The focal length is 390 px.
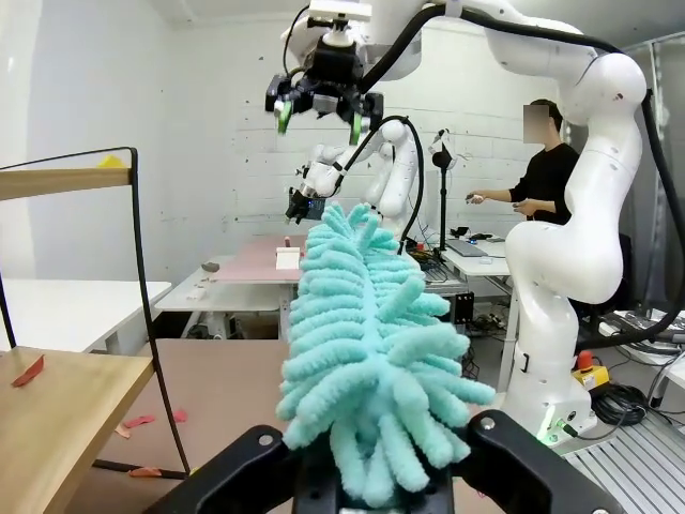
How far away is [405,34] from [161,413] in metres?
0.626

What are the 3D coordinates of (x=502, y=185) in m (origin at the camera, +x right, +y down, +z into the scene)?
(1.413, -0.845, 3.335)

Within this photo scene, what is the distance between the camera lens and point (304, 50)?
0.432 m

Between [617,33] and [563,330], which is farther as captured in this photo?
[617,33]

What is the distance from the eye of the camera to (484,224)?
11.095 ft

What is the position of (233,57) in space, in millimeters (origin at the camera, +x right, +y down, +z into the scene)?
(-982, -1850, 2800)

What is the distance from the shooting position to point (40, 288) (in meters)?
1.083

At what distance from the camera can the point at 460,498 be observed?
36.0 cm

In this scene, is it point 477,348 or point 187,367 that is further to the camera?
point 477,348

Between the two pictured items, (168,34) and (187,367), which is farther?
(168,34)

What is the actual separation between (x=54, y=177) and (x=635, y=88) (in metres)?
0.702

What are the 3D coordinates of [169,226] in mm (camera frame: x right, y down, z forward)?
(-1539, -429, 3030)

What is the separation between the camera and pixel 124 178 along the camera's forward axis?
282 mm

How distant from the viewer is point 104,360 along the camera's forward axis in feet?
1.040

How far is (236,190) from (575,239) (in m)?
2.932

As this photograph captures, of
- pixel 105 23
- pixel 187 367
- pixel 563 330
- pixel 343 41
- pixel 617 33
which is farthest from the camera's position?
pixel 617 33

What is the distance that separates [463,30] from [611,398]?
342.4cm

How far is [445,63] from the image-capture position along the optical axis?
9.969 feet

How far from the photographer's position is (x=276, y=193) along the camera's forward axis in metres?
3.116

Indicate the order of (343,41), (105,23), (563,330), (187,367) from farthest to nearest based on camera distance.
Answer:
(105,23) > (187,367) > (563,330) > (343,41)

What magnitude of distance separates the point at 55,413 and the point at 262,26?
344.3 centimetres

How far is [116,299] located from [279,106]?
915 millimetres

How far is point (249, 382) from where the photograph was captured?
1.962 ft
